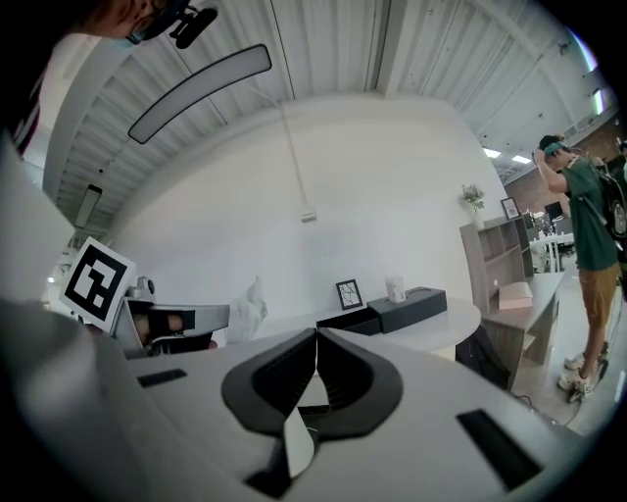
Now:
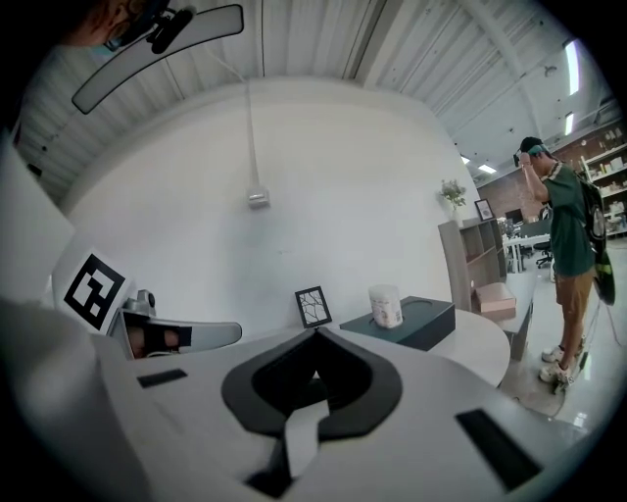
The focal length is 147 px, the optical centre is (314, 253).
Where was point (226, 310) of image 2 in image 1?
[284, 296]
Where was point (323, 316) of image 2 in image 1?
[357, 301]
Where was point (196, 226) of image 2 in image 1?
[260, 235]
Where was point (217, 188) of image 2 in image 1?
[274, 206]
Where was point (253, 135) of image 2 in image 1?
[296, 160]
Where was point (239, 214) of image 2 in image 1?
[293, 225]
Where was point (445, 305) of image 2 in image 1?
[438, 291]
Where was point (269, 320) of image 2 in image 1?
[316, 303]
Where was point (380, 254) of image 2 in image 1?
[404, 254]
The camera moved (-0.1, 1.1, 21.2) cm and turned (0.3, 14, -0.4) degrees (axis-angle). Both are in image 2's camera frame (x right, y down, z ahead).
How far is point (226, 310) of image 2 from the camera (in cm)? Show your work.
Match in image 1: (284, 296)
Lens distortion: too large to triangulate
Depth by eye ≈ 54.6 cm
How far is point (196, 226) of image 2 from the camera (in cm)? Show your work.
Match in image 1: (260, 235)
Lens distortion: too large to triangulate
Depth by eye ≈ 56.3 cm
